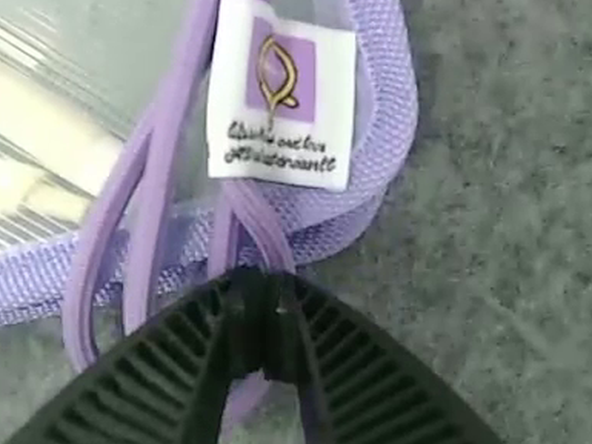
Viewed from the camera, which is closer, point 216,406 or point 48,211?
point 216,406

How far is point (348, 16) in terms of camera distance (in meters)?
0.131

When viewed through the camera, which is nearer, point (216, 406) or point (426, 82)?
point (216, 406)

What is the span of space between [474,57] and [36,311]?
0.099 m

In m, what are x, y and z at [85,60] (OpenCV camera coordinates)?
(-0.043, -0.033, 0.141)

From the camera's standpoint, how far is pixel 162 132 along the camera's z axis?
11.9 cm

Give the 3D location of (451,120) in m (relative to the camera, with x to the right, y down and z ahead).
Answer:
(0.031, -0.020, 0.136)

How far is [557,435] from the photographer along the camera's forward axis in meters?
0.130

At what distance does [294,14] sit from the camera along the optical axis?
13.8 centimetres

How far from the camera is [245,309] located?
117 millimetres

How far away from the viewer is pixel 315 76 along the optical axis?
127 millimetres

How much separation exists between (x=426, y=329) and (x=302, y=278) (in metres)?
0.028

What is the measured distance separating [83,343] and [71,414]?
0.094ft

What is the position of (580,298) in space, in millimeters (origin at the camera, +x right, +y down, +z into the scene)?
(54, 15, 132)

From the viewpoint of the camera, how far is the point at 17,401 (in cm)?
13.7

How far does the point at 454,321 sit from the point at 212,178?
53 mm

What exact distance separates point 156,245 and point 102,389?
2.9cm

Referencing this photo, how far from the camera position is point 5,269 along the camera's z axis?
0.130m

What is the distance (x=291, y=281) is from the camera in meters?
0.121

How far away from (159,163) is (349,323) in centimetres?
4.2

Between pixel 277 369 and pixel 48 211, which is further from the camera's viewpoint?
pixel 48 211
